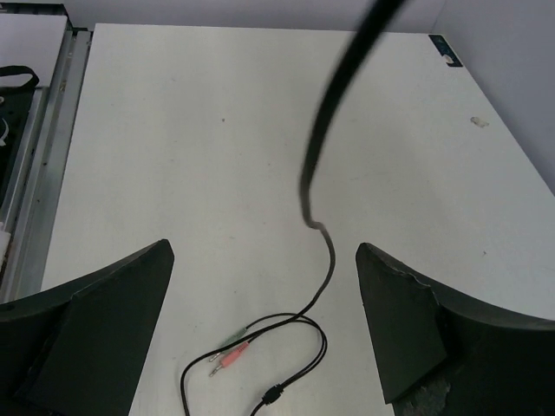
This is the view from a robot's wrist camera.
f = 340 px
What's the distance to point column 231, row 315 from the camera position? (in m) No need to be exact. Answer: 0.36 metres
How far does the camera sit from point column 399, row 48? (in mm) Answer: 680 millimetres
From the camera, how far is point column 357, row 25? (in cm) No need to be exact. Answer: 72 centimetres
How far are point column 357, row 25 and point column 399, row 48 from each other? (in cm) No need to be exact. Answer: 11 centimetres
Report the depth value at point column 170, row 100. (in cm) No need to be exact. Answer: 52 centimetres
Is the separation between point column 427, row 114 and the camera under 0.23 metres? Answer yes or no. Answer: no
